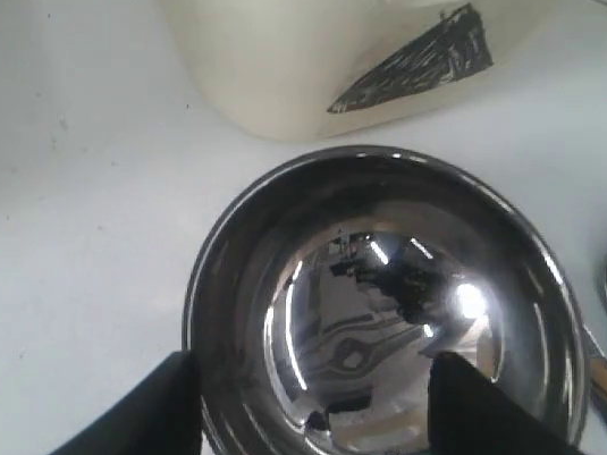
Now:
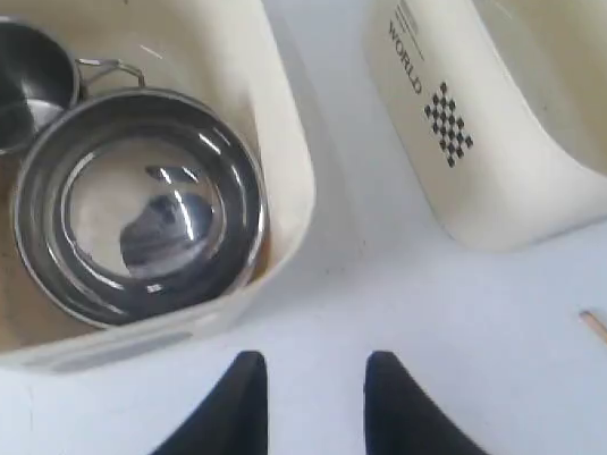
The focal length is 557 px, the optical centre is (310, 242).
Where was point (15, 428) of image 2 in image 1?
out of view
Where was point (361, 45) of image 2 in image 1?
out of view
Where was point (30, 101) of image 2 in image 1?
out of view
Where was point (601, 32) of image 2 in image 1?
out of view
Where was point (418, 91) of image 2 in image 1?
out of view
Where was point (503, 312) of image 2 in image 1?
hidden
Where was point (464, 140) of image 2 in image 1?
out of view
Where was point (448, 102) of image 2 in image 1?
out of view
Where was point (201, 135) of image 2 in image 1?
out of view
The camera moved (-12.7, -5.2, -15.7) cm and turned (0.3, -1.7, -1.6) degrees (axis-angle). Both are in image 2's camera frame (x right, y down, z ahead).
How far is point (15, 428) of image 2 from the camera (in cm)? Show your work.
Match in image 1: out of view, so can't triangulate
Estimated depth ≈ 30.6 cm
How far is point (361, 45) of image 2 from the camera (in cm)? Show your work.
Match in image 1: out of view, so can't triangulate
Estimated depth ≈ 44.2 cm
